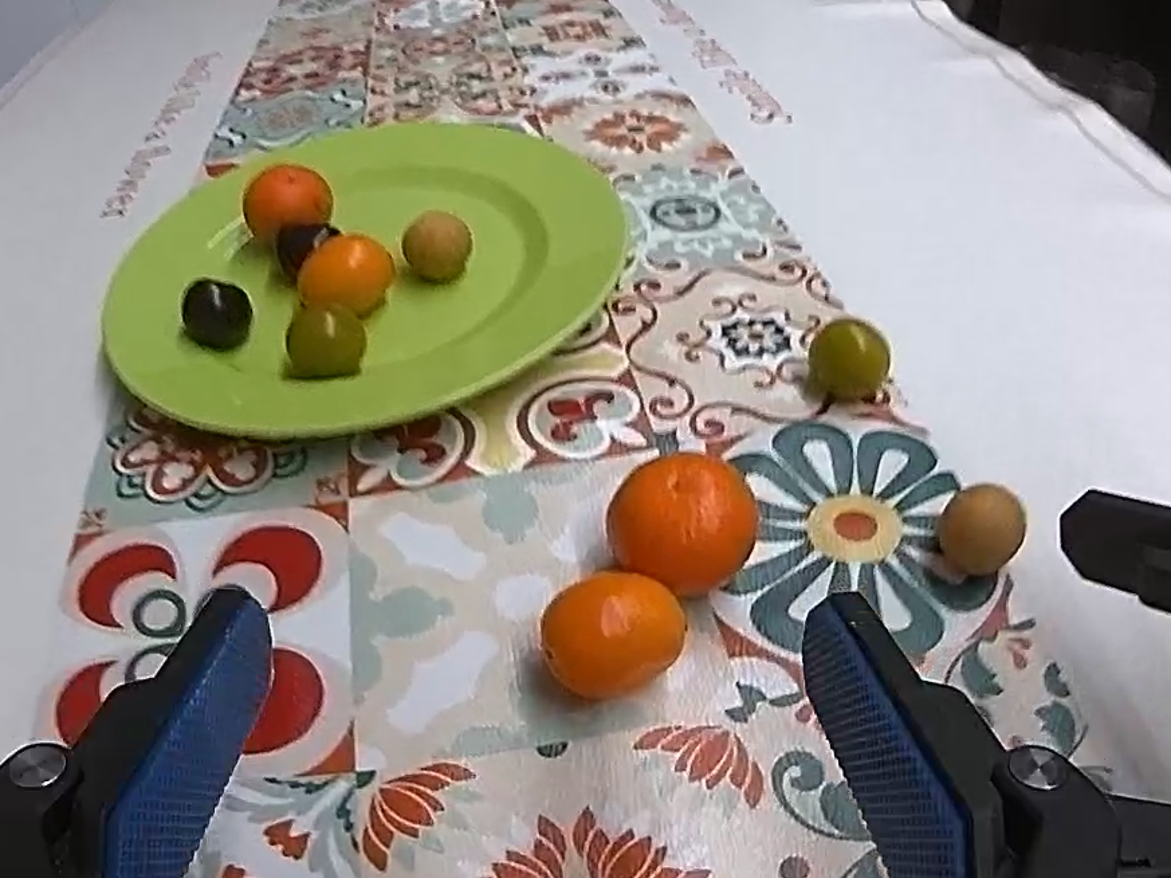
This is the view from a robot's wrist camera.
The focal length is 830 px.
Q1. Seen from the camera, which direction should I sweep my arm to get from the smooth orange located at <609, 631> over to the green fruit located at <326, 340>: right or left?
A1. left

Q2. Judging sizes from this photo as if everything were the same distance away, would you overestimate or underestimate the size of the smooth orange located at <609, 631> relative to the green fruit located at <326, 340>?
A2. overestimate

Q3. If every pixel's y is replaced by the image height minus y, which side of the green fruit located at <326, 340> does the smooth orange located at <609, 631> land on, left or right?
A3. right

